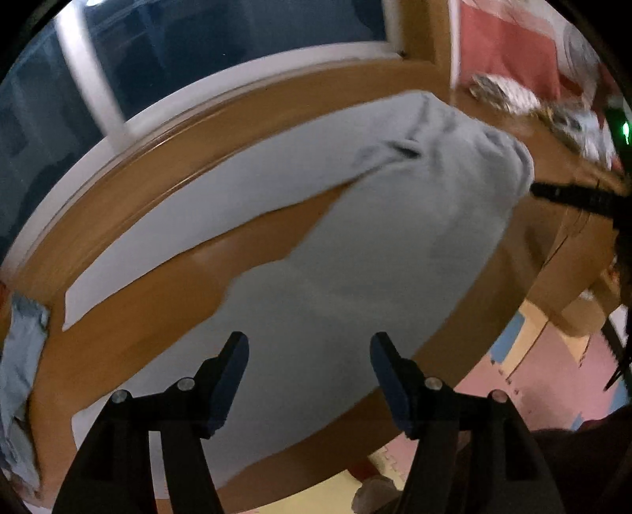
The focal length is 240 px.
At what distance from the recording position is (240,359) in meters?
0.10

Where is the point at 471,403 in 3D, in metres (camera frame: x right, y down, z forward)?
(0.057, 0.048, 0.063)

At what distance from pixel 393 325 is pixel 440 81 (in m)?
0.59

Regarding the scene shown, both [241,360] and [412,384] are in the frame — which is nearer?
[412,384]

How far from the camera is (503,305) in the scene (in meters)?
0.16

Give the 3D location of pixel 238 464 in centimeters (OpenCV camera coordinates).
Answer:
(-5.3, 14.0, 12.8)

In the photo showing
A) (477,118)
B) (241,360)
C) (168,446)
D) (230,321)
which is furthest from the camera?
(477,118)

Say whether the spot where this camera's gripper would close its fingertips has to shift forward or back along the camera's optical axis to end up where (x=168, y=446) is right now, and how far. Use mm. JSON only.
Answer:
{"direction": "back", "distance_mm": 87}

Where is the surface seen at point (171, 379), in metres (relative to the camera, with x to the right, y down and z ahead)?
(-0.118, 0.092, 0.166)

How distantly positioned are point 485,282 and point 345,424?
16.4 cm

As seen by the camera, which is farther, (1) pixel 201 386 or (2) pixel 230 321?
(2) pixel 230 321

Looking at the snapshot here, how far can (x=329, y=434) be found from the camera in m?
0.14

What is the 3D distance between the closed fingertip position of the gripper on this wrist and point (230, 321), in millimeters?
89

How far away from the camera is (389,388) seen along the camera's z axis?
0.273ft

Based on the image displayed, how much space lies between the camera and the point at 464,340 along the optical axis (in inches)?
6.04

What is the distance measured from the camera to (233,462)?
0.424ft

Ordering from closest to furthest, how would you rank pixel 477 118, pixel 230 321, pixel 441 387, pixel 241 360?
1. pixel 441 387
2. pixel 241 360
3. pixel 230 321
4. pixel 477 118

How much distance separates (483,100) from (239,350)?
749 mm

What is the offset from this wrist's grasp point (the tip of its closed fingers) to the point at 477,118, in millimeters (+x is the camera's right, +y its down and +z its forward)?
(347, -352, 210)

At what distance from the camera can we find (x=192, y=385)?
7.2cm

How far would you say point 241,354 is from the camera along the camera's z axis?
10.5 centimetres

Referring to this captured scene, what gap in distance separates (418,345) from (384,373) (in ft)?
0.28

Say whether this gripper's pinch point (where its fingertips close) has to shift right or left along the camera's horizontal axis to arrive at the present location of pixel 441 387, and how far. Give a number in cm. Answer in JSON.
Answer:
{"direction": "right", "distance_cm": 4.6}

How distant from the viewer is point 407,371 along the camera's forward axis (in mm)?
81

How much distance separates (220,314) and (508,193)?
13.77 inches

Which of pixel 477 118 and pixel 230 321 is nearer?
pixel 230 321
